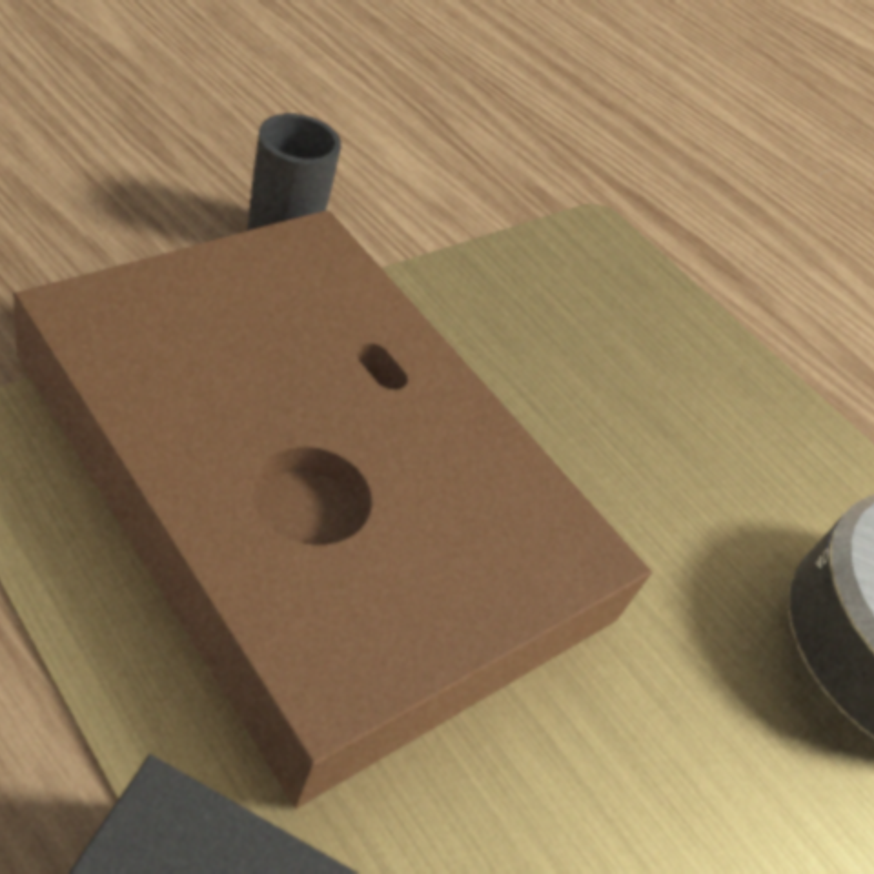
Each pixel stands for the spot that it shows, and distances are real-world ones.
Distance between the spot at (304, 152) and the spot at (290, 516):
15.8 centimetres
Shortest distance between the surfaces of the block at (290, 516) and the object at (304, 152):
0.5 centimetres
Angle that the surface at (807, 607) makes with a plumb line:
0°
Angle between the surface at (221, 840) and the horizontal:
0°
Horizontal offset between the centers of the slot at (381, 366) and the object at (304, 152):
9.7 centimetres
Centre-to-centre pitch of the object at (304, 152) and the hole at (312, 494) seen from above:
14.6 centimetres
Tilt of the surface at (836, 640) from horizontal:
90°
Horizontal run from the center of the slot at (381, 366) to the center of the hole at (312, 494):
5.9 centimetres
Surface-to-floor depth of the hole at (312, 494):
1.2 centimetres
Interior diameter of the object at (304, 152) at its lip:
2.5 centimetres
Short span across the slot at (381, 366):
1.1 centimetres
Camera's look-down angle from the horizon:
47°
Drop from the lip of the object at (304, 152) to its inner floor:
4.2 centimetres
